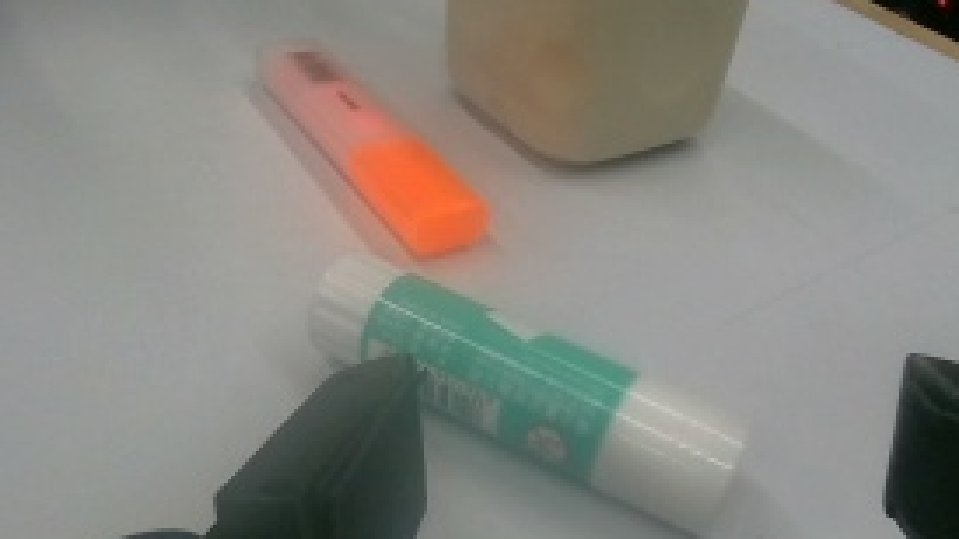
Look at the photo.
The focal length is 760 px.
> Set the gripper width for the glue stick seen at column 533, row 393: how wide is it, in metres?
Roughly 0.024 m.
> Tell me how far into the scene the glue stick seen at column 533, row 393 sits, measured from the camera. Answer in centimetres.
I'd estimate 15.2 cm.
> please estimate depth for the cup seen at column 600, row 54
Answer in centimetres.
Roughly 22.5 cm from the viewpoint.
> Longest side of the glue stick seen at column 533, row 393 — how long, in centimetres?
Roughly 9.5 cm at its longest.
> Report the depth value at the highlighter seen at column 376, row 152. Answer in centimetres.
Its depth is about 21.8 cm.
